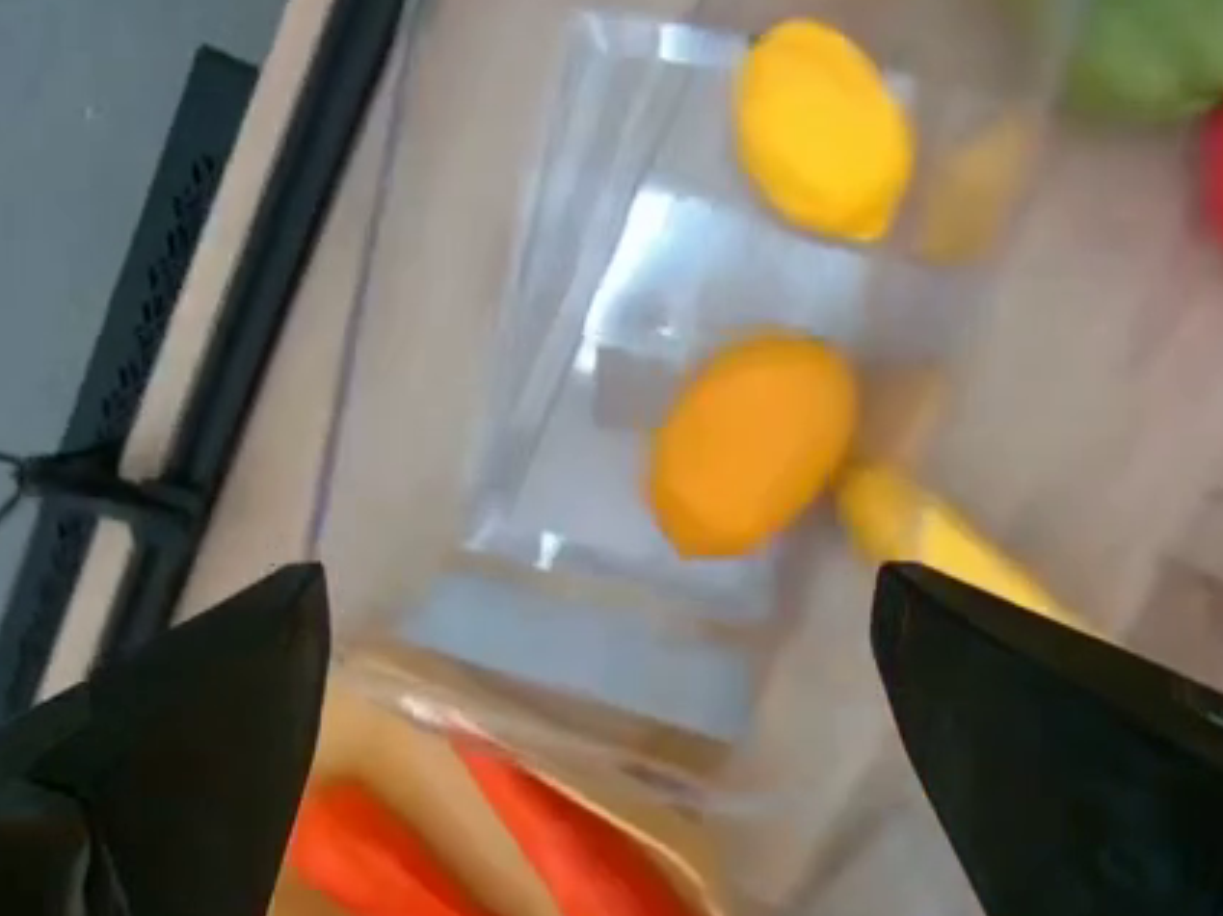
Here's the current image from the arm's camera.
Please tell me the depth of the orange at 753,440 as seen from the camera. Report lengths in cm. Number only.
28.4
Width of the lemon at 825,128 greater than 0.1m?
No
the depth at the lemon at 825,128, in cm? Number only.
27.7
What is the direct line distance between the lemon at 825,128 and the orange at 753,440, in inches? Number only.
3.7
